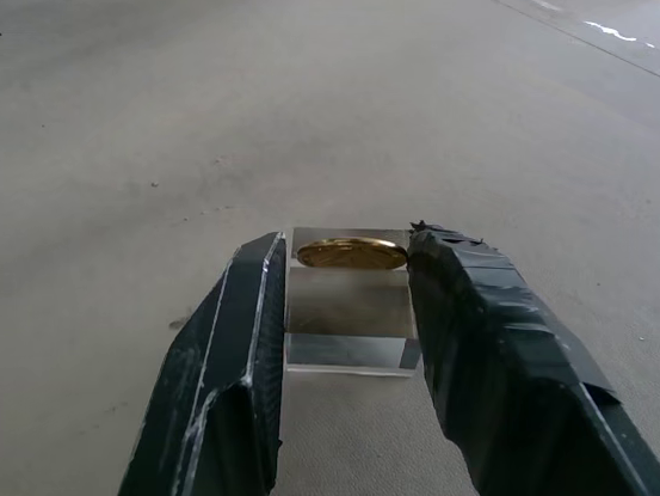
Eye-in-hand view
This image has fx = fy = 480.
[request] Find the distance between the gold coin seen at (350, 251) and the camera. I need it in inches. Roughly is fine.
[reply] 4 inches
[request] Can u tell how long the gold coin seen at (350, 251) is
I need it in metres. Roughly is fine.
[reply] 0.02 metres
